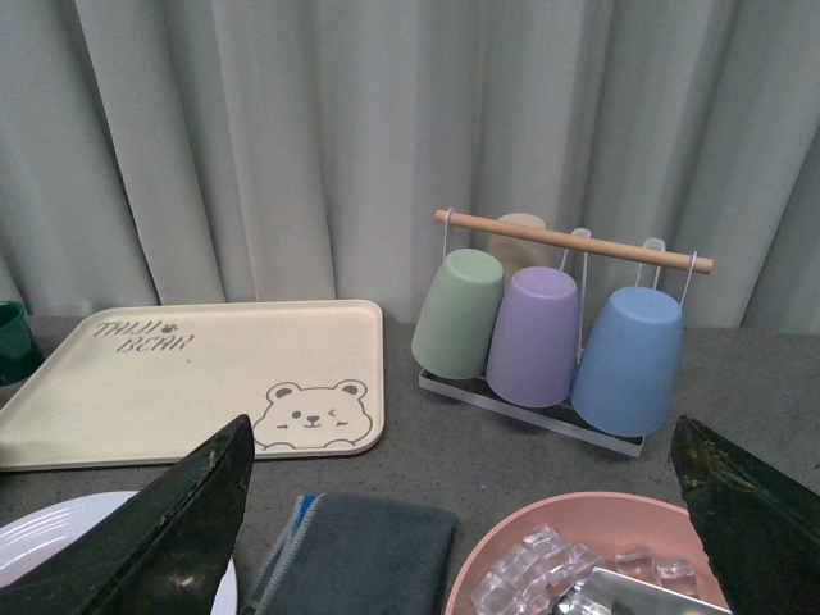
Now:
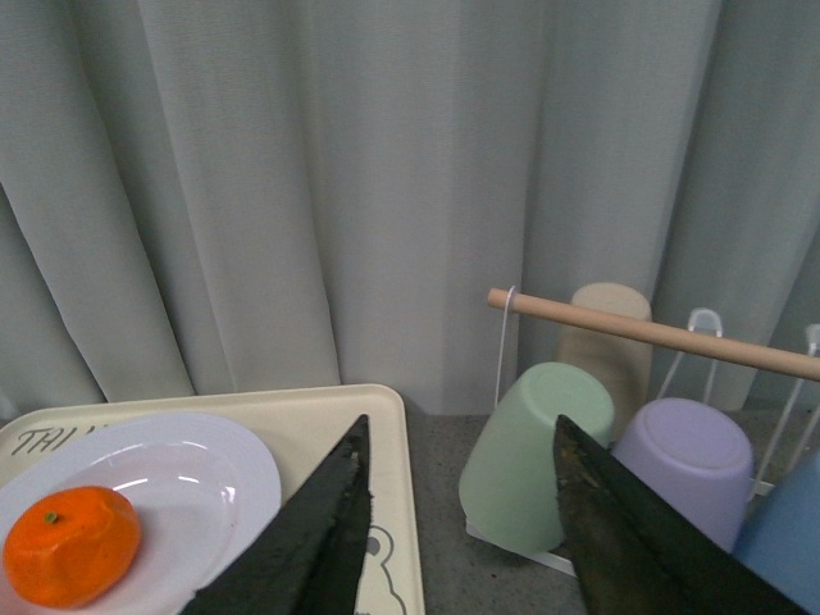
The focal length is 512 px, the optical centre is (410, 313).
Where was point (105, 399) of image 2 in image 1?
[160, 301]
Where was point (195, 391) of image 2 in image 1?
[226, 299]
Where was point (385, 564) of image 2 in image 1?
[360, 399]
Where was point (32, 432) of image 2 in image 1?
[106, 324]
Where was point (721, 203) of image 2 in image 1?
[615, 165]
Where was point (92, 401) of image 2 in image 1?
[150, 303]
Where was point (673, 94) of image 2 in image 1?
[565, 83]
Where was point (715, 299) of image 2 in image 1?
[614, 238]
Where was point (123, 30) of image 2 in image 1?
[198, 28]
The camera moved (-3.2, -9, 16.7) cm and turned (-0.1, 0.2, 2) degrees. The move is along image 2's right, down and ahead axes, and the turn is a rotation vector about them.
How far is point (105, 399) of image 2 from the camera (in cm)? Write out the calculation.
Match in image 1: (160, 301)
Lens distortion: small
Corrected for the turn = (160, 301) rotated by (0.1, -0.2, -2) degrees = (157, 309)
Disparity in y = 309 − 399 = -90 px
Pixels from centre = 309 − 313 = -4 px
Depth = (focal length × move down − pixels from centre × move ahead) / disparity = (512 × (-9) − (-4) × 16.7) / (-90) = (-4608 − (-66.8)) / (-90) = -4541.2 / (-90) = 50.5 cm
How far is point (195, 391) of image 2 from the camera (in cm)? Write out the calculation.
Match in image 1: (226, 299)
Lens distortion: small
Corrected for the turn = (226, 299) rotated by (0.1, -0.2, -2) degrees = (224, 305)
Disparity in y = 305 − 391 = -86 px
Pixels from centre = 305 − 313 = -8 px
Depth = (focal length × move down − pixels from centre × move ahead) / disparity = (512 × (-9) − (-8) × 16.7) / (-86) = (-4608 − (-133.6)) / (-86) = -4474.4 / (-86) = 52.0 cm
